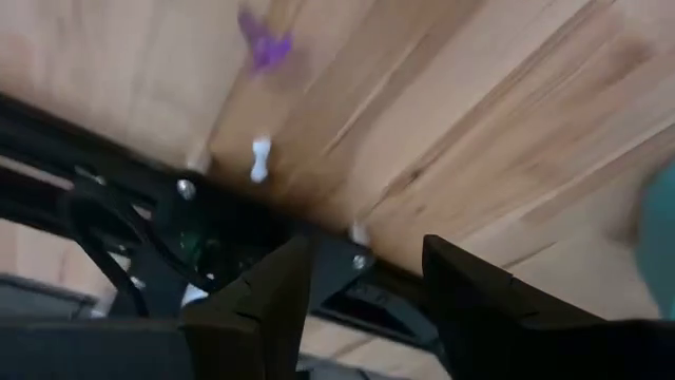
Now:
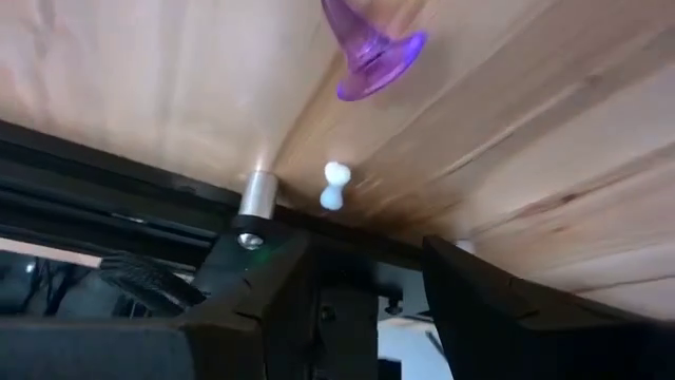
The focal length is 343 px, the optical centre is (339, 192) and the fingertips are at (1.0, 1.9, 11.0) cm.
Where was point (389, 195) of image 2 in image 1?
[292, 175]
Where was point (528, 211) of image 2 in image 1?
[392, 190]
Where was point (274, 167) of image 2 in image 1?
[210, 142]
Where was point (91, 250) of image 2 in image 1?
[54, 226]
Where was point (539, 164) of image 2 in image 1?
[386, 142]
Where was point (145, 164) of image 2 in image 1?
[111, 136]
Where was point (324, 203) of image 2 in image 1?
[253, 174]
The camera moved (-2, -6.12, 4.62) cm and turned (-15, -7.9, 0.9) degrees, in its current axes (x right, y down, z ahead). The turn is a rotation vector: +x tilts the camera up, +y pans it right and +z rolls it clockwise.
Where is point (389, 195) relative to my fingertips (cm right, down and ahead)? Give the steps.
Same point in image 1: (292, 175)
Lens distortion: small
Corrected for the turn = (292, 175) rotated by (15, 7.9, -0.9) degrees = (338, 83)
Parallax in y = 83 - 195 = -112 px
Pixels from centre = 83 - 192 = -109 px
Depth = (focal length * move down - pixels from centre * move ahead) / parallax = (343 * (-6.12) - (-109) * 4.62) / (-112) = (-2099.16 - (-503.58)) / (-112) = -1595.58 / (-112) = 14.2 cm
Right of the camera = (x - centre x) * depth / focal length = (389 - 339) * 14.2 / 343 = 2.1 cm
Down from the camera = (y - centre y) * depth / focal length = (195 - 192) * 14.2 / 343 = 0.1 cm
Offset = (right, down, depth) - fingertips = (2.1, 0.1, 14.2) - (1.0, 1.9, 11.0) = (1.1, -1.8, 3.2) cm
Between the fingers? no
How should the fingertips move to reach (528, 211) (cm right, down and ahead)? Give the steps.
Same point in image 1: (392, 190)
Lens distortion: small
Corrected for the turn = (392, 190) rotated by (15, 7.9, -0.9) degrees = (444, 95)
Parallax in y = 95 - 211 = -116 px
Pixels from centre = 95 - 192 = -97 px
Depth = (focal length * move down - pixels from centre * move ahead) / parallax = (343 * (-6.12) - (-97) * 4.62) / (-116) = (-2099.16 - (-448.14)) / (-116) = -1651.02 / (-116) = 14.2 cm
Right of the camera = (x - centre x) * depth / focal length = (528 - 339) * 14.2 / 343 = 7.8 cm
Down from the camera = (y - centre y) * depth / focal length = (211 - 192) * 14.2 / 343 = 0.8 cm
Offset = (right, down, depth) - fingertips = (7.8, 0.8, 14.2) - (1.0, 1.9, 11.0) = (6.8, -1.1, 3.2) cm
Between the fingers? no
